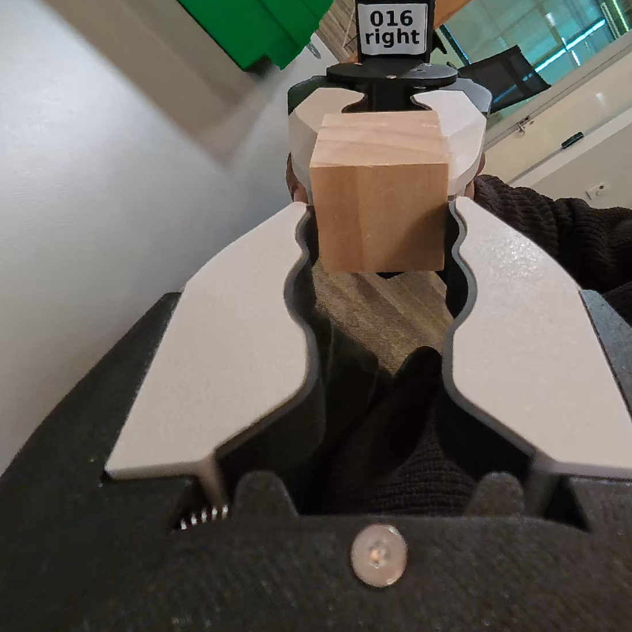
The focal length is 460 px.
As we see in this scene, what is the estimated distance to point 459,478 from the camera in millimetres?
248

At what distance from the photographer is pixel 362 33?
24.3cm

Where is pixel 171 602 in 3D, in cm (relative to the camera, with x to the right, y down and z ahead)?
(-1.3, 2.7, 5.5)

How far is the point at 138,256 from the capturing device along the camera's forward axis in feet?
0.674

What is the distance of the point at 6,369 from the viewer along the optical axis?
15.3cm

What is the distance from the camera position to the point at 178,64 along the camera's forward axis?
298 mm

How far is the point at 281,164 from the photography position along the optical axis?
13.35 inches

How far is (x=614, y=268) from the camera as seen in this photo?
13.85 inches

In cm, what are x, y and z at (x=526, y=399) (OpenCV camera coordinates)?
(3.3, 1.2, 6.9)

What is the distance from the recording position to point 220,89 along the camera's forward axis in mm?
323

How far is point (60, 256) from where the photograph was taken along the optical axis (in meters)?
0.179
